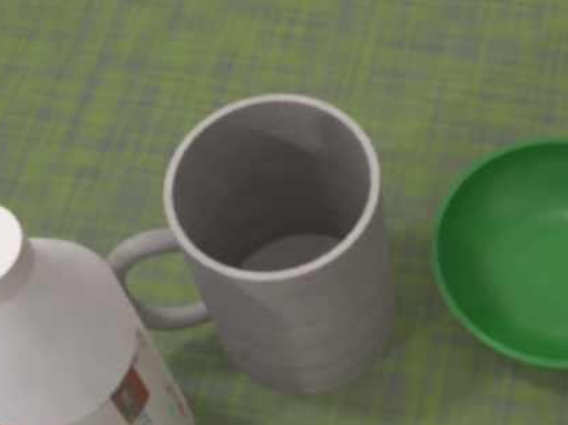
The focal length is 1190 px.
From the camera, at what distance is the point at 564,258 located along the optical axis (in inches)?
20.79

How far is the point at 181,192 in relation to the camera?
46.0 cm

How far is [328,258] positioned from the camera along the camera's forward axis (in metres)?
0.422

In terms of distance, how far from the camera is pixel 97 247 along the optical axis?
1.862 feet

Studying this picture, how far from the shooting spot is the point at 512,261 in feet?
1.741

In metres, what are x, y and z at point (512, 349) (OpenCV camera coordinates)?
(0.094, 0.057, 0.484)

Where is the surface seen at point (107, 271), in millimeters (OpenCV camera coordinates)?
(-61, 20, 412)

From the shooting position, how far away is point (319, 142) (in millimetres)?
478

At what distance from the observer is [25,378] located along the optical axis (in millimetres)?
385

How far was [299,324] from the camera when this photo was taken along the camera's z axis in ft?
1.490

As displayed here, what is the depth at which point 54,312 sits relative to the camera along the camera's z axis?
381 millimetres
